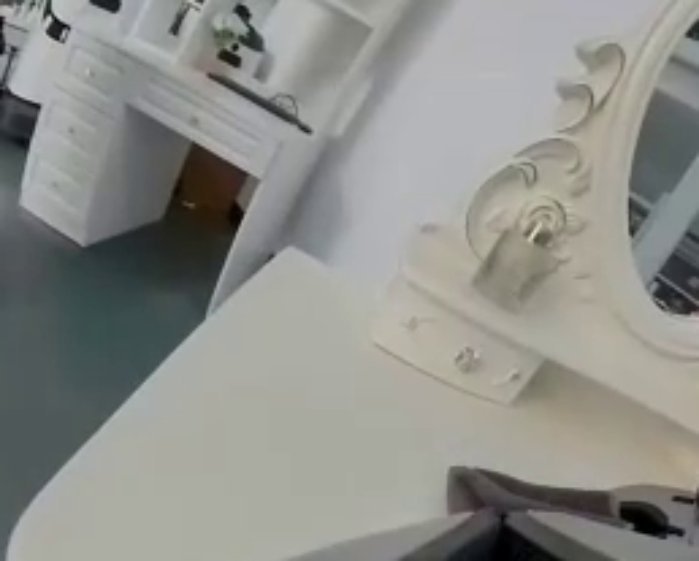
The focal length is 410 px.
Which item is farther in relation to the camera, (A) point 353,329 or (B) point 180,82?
(B) point 180,82

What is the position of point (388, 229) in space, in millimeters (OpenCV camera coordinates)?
(152, -208, 1657)

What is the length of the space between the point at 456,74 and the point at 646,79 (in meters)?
1.281

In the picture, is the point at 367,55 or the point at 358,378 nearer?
the point at 358,378

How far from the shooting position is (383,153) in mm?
1719

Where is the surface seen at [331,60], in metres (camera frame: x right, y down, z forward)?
(-0.137, -1.127, 2.069)

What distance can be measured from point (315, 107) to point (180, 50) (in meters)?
0.681

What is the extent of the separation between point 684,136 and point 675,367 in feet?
9.958

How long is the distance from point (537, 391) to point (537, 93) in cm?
119.5

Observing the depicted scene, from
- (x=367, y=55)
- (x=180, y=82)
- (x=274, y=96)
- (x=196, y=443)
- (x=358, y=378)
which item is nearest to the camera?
(x=196, y=443)

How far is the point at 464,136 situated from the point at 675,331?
1.174m

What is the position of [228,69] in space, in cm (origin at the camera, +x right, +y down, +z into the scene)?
(-61.7, -100.2, 195.6)

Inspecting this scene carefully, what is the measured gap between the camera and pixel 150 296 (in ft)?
5.387

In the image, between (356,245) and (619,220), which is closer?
(619,220)

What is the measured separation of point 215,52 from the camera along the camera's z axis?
186.0 centimetres

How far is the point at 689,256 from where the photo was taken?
239.0cm

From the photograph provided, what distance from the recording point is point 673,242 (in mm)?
2470

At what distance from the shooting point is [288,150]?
4.943 ft

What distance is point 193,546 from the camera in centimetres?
17.0

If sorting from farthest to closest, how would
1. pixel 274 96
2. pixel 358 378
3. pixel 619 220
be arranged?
pixel 274 96
pixel 619 220
pixel 358 378

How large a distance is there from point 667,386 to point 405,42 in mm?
1746

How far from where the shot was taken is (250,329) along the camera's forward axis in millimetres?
347

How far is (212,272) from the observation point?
200.8cm
